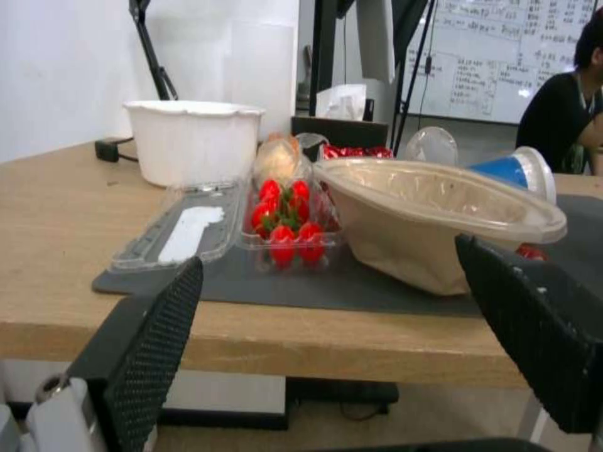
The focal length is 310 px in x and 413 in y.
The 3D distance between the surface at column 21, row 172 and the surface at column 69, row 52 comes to 38.6 cm.
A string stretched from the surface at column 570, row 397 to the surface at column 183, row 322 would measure 10.6 cm.
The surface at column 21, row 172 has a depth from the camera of 48.0 cm.
